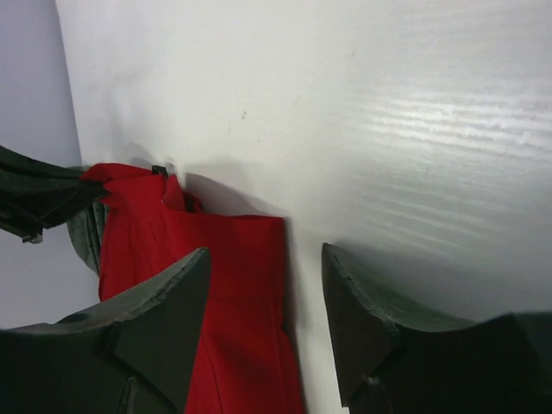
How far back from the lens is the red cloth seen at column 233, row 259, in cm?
That's 18.1 centimeters.
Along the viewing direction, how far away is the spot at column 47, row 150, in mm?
About 689 millimeters.
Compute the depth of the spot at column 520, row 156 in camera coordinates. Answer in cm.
Somewhere near 8.7 centimeters.
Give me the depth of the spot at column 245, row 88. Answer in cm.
Around 18.7 centimeters.
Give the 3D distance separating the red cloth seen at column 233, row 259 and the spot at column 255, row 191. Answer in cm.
About 4.0 centimeters, straight-line.
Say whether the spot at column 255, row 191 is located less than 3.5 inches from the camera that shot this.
No.
